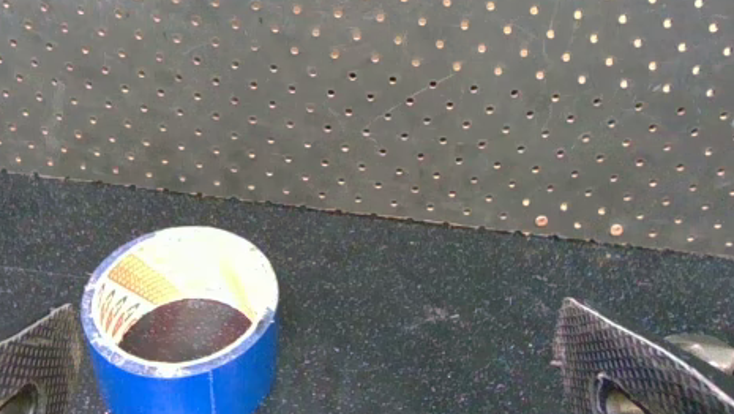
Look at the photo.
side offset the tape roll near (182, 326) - 7.7 cm left
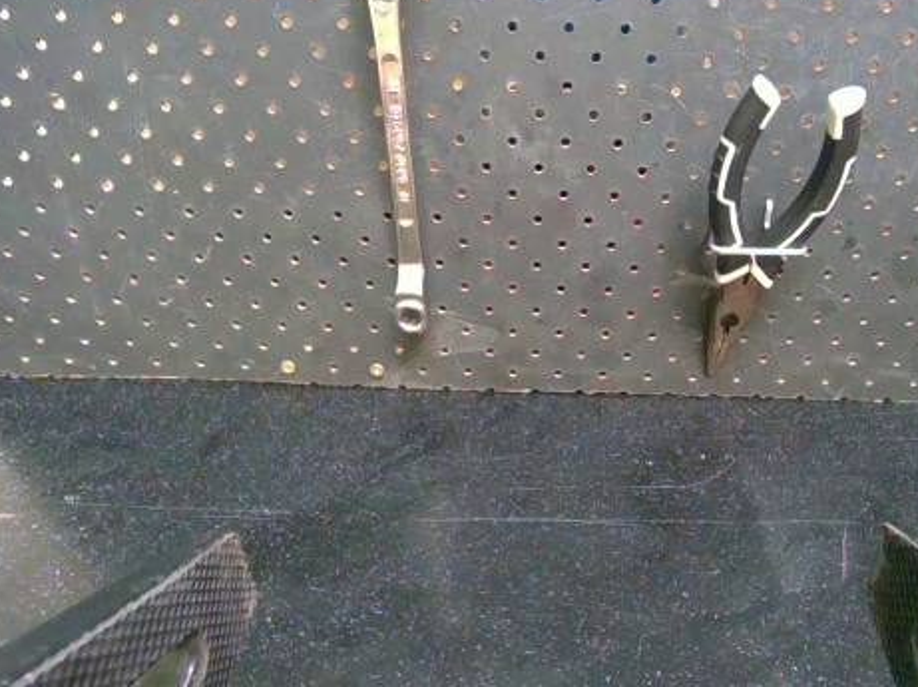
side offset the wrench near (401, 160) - 8.4 cm left
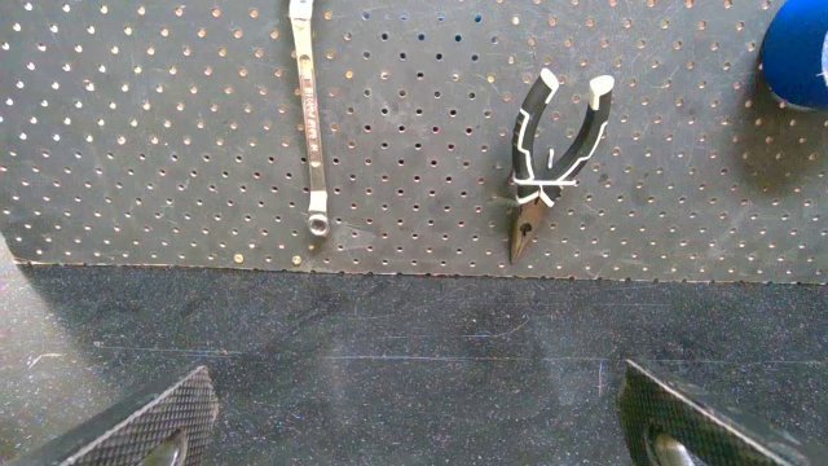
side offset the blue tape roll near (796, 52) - 24.4 cm right
